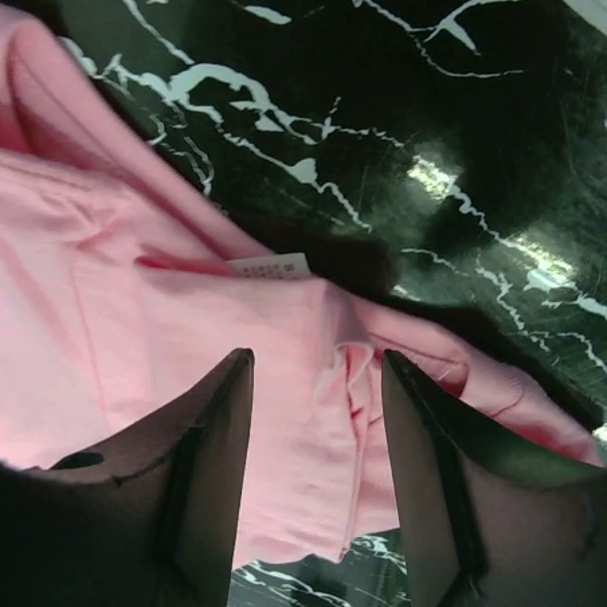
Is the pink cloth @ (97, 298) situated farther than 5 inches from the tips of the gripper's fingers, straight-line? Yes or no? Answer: no
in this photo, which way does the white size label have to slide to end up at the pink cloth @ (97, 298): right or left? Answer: left
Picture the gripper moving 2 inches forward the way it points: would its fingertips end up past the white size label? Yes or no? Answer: yes
